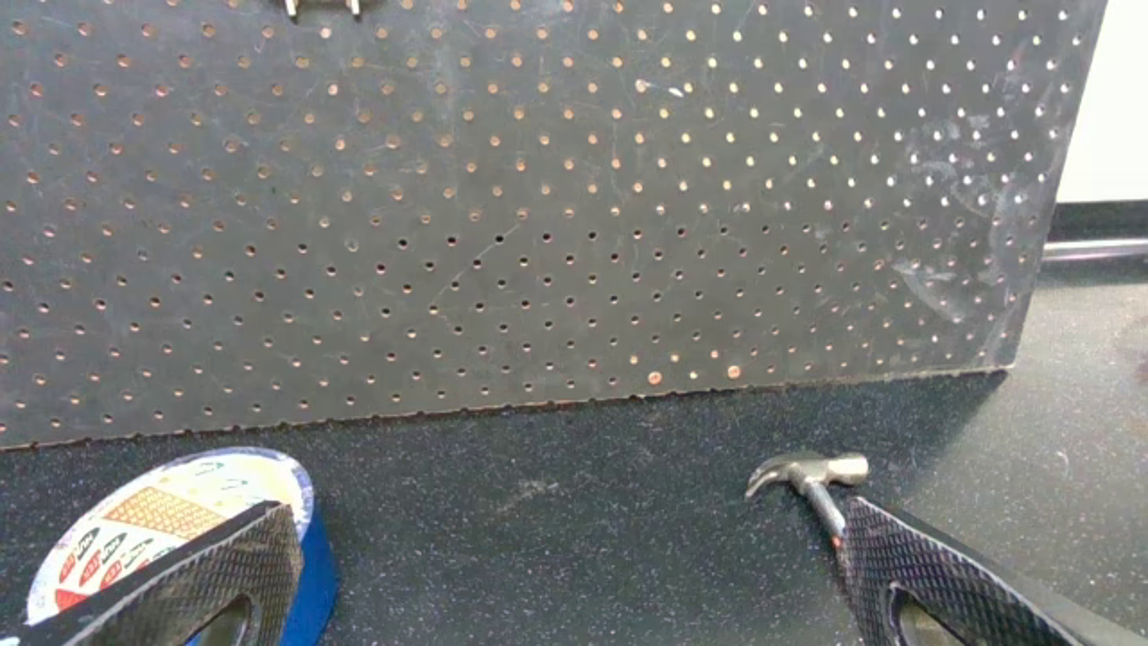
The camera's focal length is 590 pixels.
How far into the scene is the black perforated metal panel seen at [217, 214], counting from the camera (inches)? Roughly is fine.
Around 12 inches.
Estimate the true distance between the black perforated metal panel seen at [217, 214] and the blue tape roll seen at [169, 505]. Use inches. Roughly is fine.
Around 6 inches.
